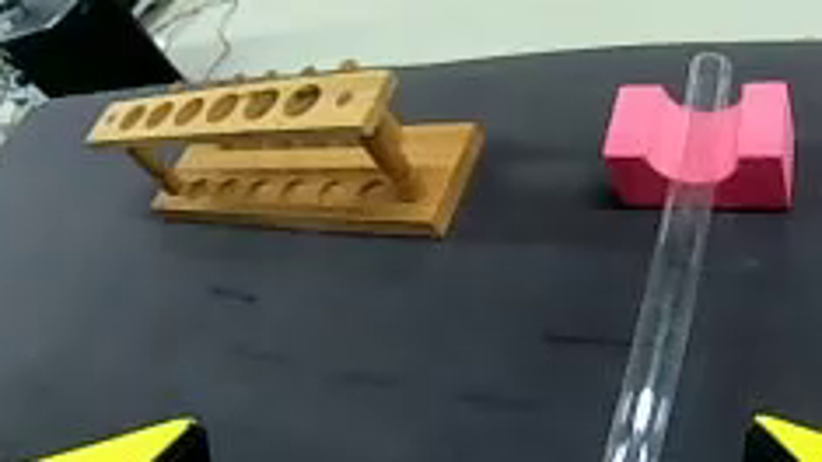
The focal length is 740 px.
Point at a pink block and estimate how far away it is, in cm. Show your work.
Location: (655, 141)
Opposite edges: (606, 145), (792, 145)
Size in pixels = 792 - 606 = 186 px
Real size ≈ 8.0 cm
Distance from the camera = focal length * real size / size in pixels = 740 * 8.0 / 186 = 31.8 cm
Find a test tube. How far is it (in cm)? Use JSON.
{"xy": [676, 257], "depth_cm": 30.4}
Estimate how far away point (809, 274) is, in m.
0.28
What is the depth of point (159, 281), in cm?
43.9
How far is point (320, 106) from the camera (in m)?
0.34
